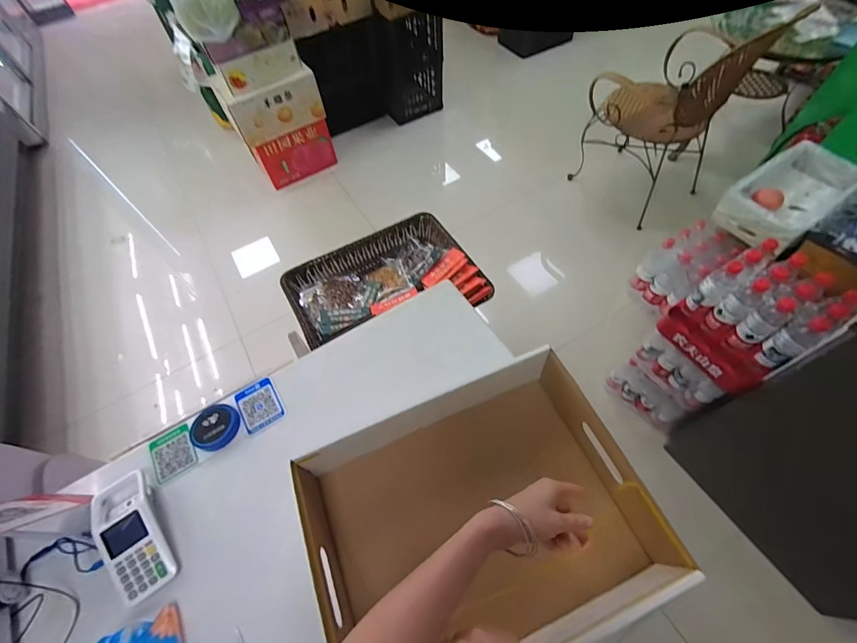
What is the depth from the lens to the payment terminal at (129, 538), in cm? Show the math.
Edge pixels: (111, 484), (152, 594)
Actual size parallel to the image plane ~ 17.5 cm
Apparent size = sqrt((152 - 111)**2 + (594 - 484)**2) = 117 px
Focal length ~ 380 px
Depth = focal length * actual size / apparent size = 380 * 17.5 / 117 = 56.8 cm
